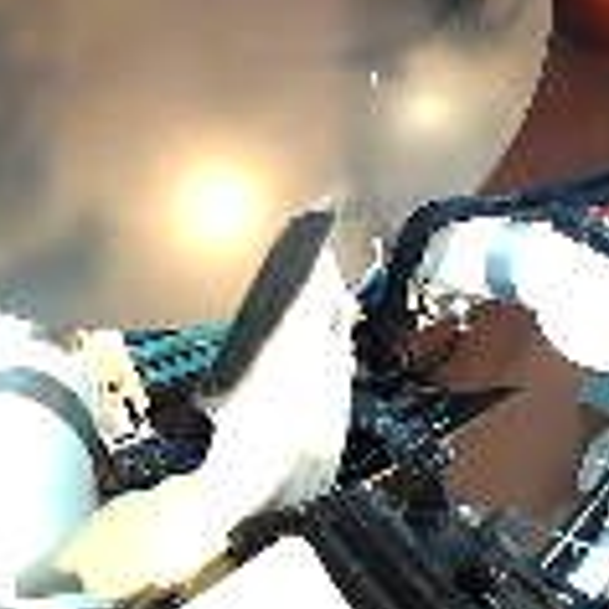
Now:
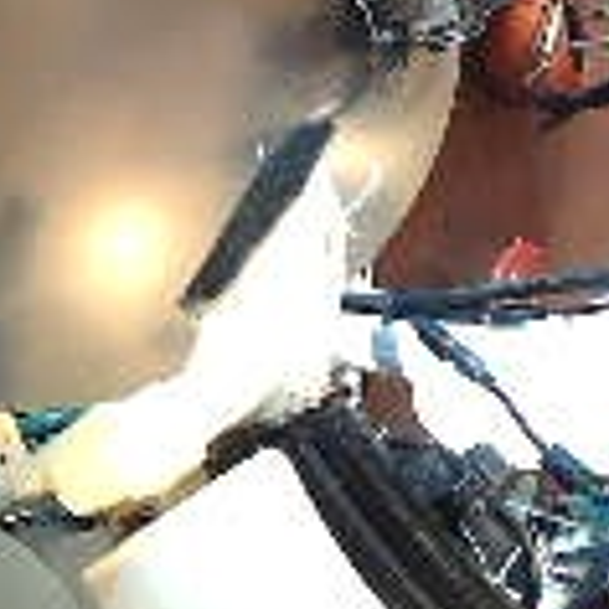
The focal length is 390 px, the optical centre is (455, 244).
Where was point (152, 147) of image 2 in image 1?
[247, 82]
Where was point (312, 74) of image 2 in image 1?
[396, 5]
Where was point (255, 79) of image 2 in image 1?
[336, 14]
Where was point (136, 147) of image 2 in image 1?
[231, 82]
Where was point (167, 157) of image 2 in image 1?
[263, 91]
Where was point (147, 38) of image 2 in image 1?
out of view
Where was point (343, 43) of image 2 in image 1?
out of view
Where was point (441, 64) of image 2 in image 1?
out of view
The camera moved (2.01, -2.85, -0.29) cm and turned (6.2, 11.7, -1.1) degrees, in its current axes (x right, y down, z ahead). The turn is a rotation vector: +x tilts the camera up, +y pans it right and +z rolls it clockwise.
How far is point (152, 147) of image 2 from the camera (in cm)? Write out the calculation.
Same point in image 1: (247, 82)
Lens distortion: too large to triangulate
Depth: about 25.3 cm
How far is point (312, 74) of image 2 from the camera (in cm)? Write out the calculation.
Same point in image 1: (396, 5)
Lens distortion: too large to triangulate
Depth: about 37.1 cm
